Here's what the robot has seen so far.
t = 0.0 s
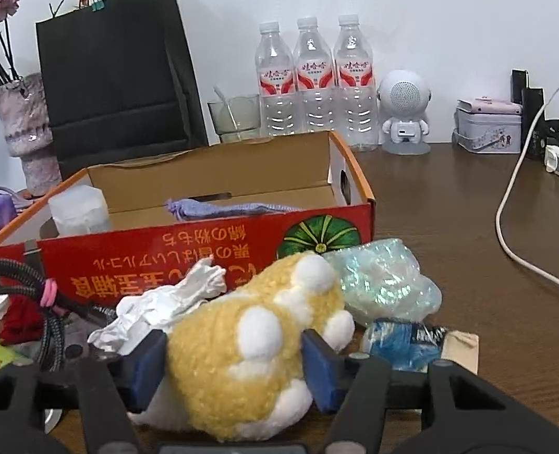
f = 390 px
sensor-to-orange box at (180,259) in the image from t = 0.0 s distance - 27.5 cm
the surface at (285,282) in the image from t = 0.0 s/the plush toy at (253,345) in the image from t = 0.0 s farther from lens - The surface at (285,282) in the image from t = 0.0 s
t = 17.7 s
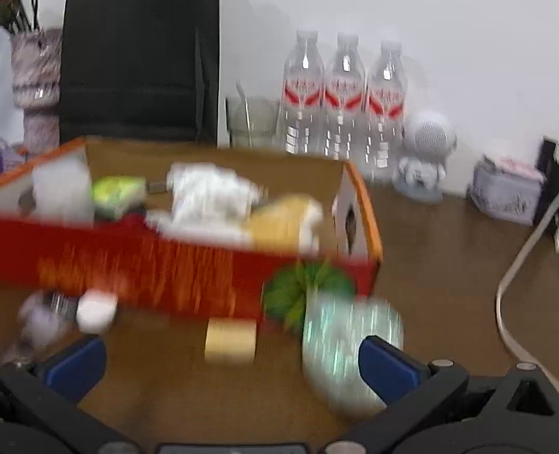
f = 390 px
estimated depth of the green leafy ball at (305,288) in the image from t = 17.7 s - 23.7 cm
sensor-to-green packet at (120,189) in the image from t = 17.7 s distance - 37.1 cm
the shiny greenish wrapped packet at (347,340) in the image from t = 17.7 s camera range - 20.0 cm
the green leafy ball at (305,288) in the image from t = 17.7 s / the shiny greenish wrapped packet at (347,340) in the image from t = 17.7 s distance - 4.8 cm
